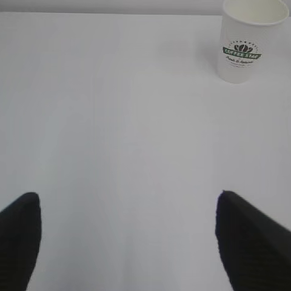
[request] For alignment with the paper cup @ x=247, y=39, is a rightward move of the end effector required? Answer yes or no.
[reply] Yes
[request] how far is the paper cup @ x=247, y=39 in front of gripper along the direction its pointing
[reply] Around 35.7 cm to go.
